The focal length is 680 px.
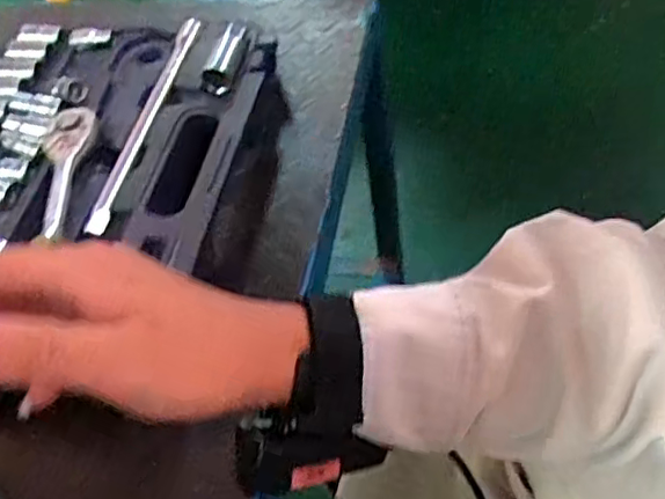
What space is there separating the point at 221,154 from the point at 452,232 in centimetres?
46.1

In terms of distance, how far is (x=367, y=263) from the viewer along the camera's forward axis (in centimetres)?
97.4

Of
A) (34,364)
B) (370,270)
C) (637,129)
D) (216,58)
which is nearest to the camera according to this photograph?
(34,364)

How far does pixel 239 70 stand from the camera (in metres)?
0.559

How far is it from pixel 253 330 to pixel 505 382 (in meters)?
0.115

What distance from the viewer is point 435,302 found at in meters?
0.312

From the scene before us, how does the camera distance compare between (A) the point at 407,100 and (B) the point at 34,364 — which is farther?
(A) the point at 407,100

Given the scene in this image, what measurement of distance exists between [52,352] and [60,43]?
45.3cm

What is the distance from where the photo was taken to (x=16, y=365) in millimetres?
249

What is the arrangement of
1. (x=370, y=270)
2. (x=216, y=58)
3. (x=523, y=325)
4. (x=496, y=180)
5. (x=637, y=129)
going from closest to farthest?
(x=523, y=325)
(x=216, y=58)
(x=637, y=129)
(x=496, y=180)
(x=370, y=270)

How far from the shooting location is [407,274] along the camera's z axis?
990 millimetres

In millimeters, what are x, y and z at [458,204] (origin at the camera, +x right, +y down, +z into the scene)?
(164, -59, 879)

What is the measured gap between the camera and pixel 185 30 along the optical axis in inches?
23.80

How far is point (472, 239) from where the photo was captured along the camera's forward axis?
932 millimetres

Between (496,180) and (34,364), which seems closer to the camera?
(34,364)

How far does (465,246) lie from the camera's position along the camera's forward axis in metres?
0.940

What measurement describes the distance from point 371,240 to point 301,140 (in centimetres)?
40.0

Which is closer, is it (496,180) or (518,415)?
(518,415)

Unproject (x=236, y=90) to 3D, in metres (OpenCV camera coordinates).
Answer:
(-0.077, -0.129, 0.552)

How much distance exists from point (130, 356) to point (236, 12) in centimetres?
43.5

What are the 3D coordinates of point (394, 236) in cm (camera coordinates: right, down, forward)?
(8.6, -1.8, 94.4)

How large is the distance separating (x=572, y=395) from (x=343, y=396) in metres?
0.102

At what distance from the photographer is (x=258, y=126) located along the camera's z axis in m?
0.550
